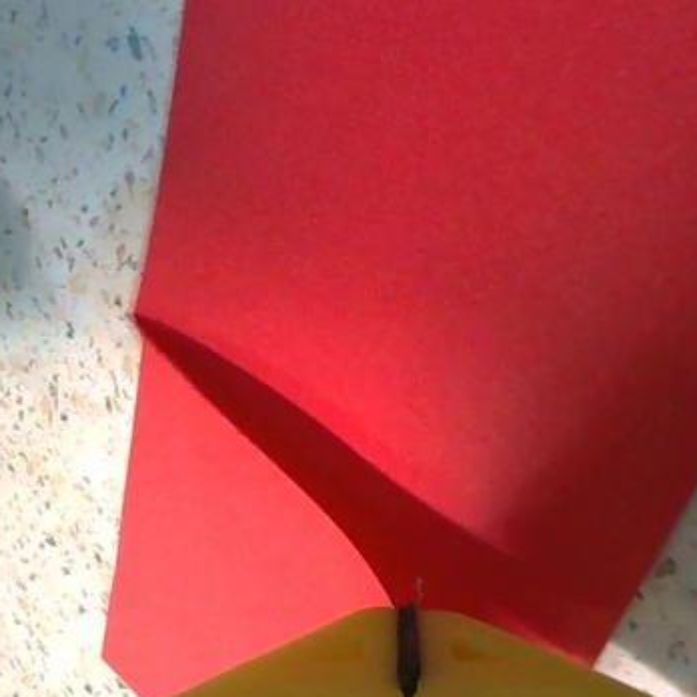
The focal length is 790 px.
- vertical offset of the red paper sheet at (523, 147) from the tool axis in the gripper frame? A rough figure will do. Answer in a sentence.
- On the wrist cam picture, the red paper sheet is away from where the fingers aim, vertically, by 54 millimetres up.
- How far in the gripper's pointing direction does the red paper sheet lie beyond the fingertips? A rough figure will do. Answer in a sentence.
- Along the gripper's pointing direction, the red paper sheet lies ahead of the fingertips by 23 millimetres.
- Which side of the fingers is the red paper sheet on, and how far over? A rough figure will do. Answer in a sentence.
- For the fingers to line up with the red paper sheet, the hand should shift 13 millimetres right.
